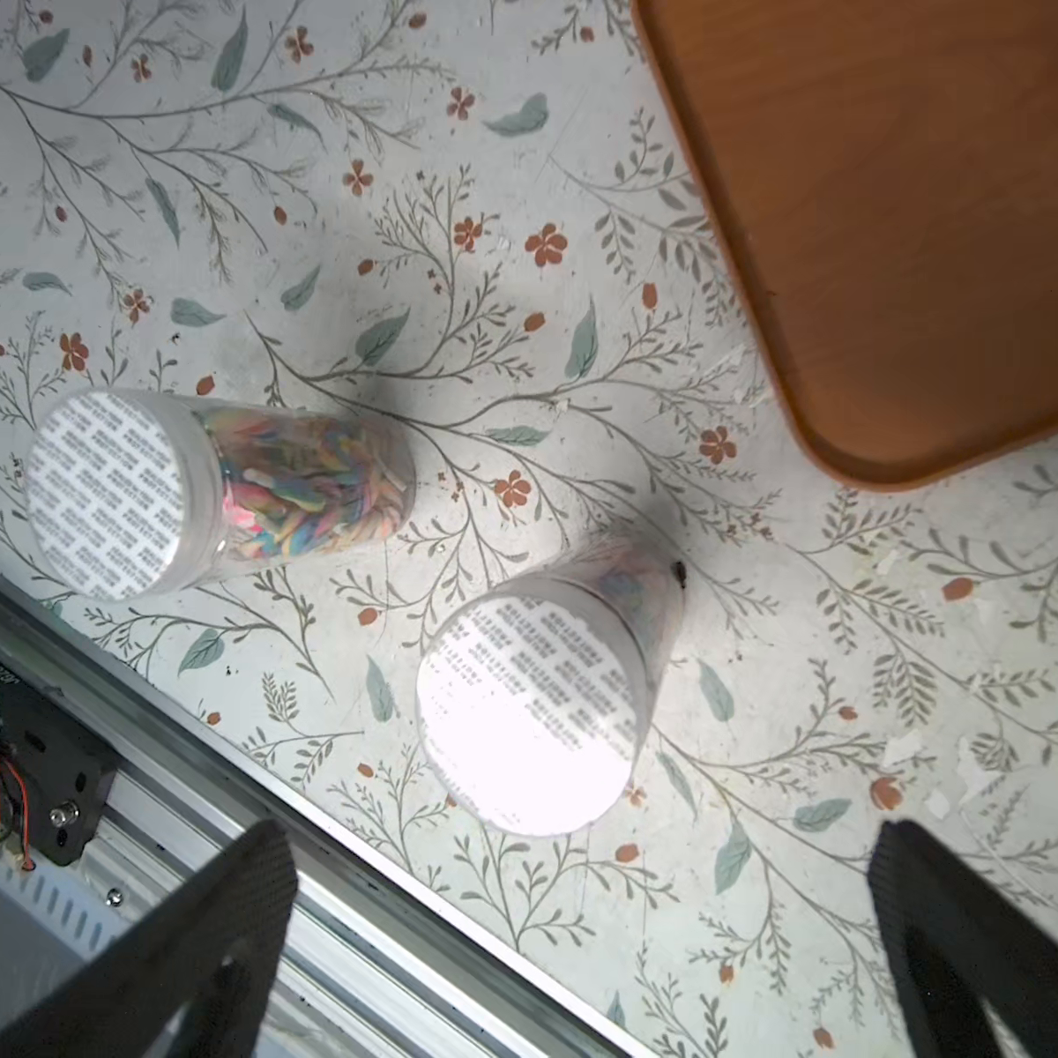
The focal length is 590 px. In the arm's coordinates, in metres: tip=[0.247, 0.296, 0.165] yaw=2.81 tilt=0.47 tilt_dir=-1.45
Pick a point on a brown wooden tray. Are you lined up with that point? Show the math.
Brown wooden tray: pixel (1055, 184)
Spot straight below the gripper: (629, 764)
Offset right in the image ≈ 0.127 m
Offset up in the image ≈ 0.153 m
Image right, in the arm's axes = (cos(yaw), sin(yaw)) = (cos(2.81), sin(2.81)) = (-0.946, 0.326)
Image up, in the arm's axes = (-sin(yaw), cos(yaw)) = (-0.326, -0.946)
Move = offset right * image right + offset up * image up = 0.127 * (-0.946, 0.326) + 0.153 * (-0.326, -0.946) = (-0.170, -0.103) m
New position = tip + move = (0.247, 0.296) + (-0.170, -0.103) = (0.077, 0.193) m
Length of the move = sqrt((-0.170)^2 + (-0.103)^2) = 0.199 m
Lined up (within 0.02 m)? 0.199 >= 0.02, so no
